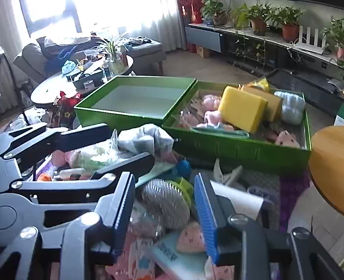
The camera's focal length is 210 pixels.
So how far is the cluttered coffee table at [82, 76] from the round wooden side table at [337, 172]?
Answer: distance from the cluttered coffee table at [82, 76] to the round wooden side table at [337, 172] is roughly 1.236m
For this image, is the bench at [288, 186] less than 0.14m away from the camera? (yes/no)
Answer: No
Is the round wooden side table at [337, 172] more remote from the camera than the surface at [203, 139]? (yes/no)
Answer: Yes
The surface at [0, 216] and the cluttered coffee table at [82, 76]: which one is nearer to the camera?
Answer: Measured from the camera, the closer of the surface at [0, 216] and the cluttered coffee table at [82, 76] is the surface at [0, 216].
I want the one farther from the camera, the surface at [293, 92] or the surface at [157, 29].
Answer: Looking at the surface at [293, 92] and the surface at [157, 29], the one further back is the surface at [157, 29].
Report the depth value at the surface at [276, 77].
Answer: The distance between the lens and the surface at [276, 77] is 1.453m.
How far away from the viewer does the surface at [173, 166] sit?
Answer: The surface at [173, 166] lies at roughly 0.323m from the camera.
